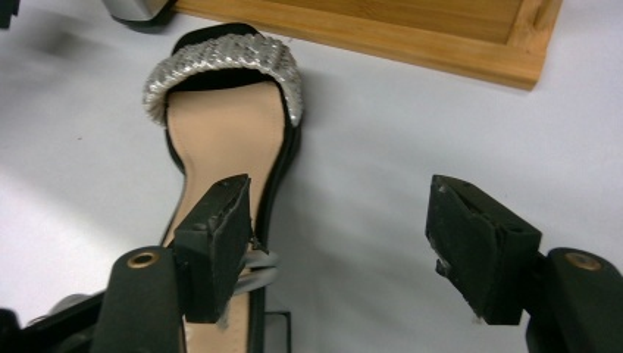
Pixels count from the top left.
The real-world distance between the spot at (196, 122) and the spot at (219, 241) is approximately 141 mm.
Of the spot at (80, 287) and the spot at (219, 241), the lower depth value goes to the spot at (219, 241).
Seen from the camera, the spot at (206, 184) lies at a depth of 165 mm.
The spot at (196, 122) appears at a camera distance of 196 mm.
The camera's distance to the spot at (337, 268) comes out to 161 mm.
